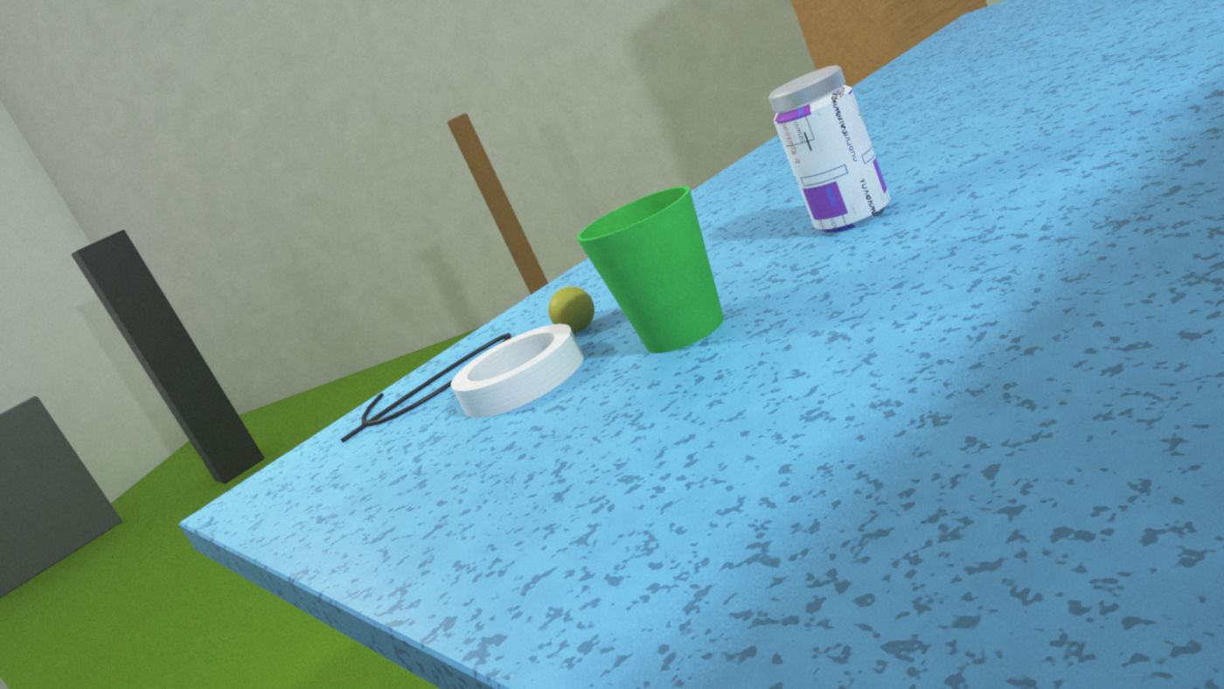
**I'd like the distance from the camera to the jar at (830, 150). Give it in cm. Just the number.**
73.2

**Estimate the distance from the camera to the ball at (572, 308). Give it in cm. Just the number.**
79.9

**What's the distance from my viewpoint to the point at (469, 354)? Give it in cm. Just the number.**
89.7

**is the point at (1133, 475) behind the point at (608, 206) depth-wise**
no

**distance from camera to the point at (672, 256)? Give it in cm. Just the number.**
64.6

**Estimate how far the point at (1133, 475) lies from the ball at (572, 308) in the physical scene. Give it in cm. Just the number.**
51.1

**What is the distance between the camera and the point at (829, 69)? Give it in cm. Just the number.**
73.9

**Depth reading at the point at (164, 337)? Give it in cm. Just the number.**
327.3

